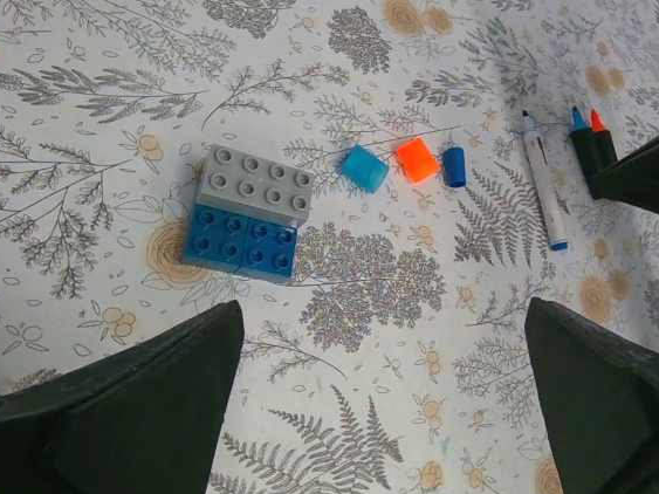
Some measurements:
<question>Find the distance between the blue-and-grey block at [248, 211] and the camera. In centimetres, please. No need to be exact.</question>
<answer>Approximately 31 centimetres</answer>
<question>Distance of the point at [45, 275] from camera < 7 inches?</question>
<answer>No</answer>
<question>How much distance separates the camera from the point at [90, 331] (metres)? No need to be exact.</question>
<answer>Approximately 0.28 metres</answer>
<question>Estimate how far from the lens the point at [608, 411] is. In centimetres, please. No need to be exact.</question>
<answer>Approximately 9 centimetres</answer>
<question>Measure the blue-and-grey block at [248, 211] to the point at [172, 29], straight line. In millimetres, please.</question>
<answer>Approximately 144 millimetres</answer>
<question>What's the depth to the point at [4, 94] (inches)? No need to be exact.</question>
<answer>Approximately 12 inches</answer>
